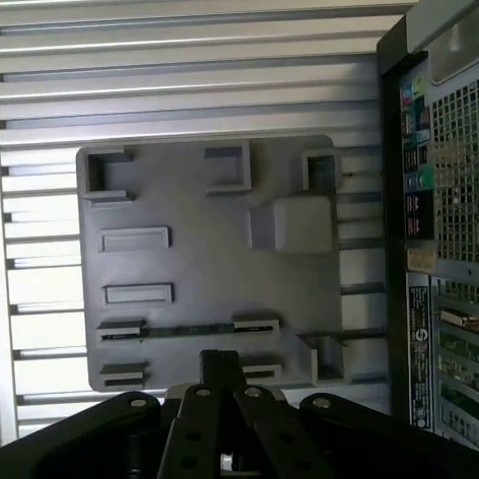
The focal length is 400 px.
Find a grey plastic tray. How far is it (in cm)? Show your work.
Position in the image: (211, 253)
Endpoints: (83, 270), (338, 258)
Apparent size = √((338 - 83)² + (270 - 258)²) = 255 px
True size ≈ 21.6 cm
Depth = focal length × true size / apparent size = 400 × 21.6 / 255 = 33.9 cm
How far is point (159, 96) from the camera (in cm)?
34.2
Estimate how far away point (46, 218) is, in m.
0.345
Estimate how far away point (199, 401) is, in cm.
10.3
